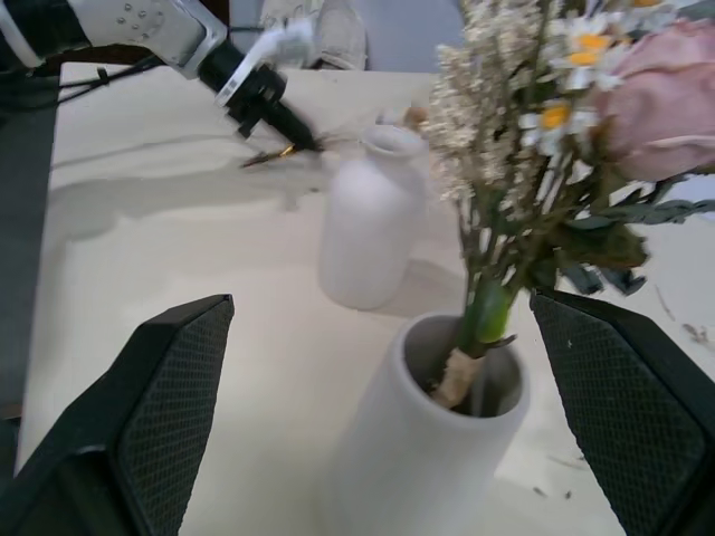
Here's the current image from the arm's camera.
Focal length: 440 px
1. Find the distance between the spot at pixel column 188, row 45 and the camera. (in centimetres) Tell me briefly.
The depth is 37 centimeters.
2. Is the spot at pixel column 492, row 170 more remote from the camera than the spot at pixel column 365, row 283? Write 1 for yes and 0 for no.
0
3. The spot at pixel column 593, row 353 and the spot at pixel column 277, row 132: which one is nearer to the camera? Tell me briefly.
The spot at pixel column 593, row 353, I think.
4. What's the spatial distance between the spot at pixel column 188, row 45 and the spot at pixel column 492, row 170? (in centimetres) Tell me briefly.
About 33 centimeters.
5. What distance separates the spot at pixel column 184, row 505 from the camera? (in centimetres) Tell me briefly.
That's 7 centimeters.
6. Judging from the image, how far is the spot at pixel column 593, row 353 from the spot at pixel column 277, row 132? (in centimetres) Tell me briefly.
Estimated: 41 centimeters.
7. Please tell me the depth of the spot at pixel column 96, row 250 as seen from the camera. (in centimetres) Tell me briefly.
It's about 38 centimeters away.
